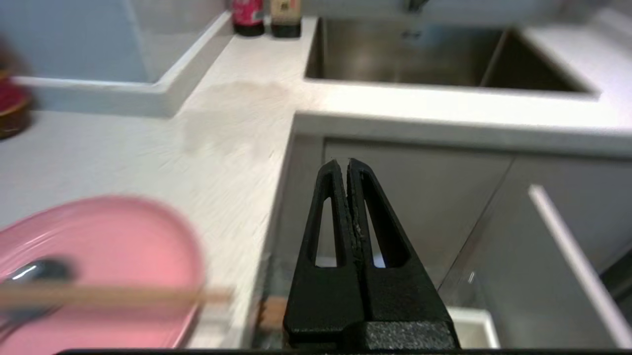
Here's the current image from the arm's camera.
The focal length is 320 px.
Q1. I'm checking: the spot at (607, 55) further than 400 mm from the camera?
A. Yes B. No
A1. A

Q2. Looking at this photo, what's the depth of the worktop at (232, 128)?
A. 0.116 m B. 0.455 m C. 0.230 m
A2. B

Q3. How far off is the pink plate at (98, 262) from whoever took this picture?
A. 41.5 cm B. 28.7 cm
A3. B

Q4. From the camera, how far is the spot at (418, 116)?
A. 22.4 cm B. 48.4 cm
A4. B

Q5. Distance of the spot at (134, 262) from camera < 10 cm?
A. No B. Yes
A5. A

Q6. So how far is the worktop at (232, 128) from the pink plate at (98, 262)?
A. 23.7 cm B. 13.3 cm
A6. A

